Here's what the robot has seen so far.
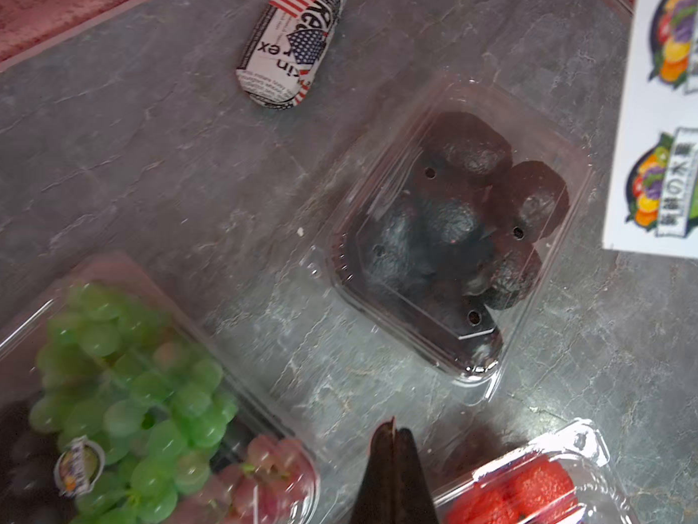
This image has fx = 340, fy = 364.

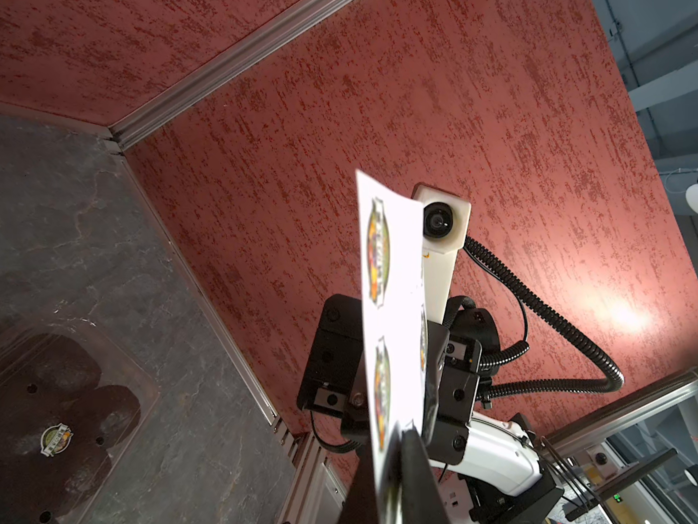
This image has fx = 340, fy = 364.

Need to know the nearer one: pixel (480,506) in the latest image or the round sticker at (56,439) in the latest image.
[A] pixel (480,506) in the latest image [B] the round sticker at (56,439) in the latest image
B
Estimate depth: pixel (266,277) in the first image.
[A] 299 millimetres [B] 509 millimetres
A
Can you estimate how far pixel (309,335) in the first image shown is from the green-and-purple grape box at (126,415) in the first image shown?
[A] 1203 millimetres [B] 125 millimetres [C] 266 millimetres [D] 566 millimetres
B
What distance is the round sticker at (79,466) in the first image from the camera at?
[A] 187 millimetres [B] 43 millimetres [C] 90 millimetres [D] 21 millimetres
A
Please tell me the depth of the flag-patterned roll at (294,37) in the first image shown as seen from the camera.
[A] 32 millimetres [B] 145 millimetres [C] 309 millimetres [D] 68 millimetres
C
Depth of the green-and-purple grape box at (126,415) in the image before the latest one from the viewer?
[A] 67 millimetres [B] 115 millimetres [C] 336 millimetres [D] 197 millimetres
D
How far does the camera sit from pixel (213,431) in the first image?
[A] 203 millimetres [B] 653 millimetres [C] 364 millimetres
A
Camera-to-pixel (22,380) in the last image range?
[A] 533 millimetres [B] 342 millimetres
B
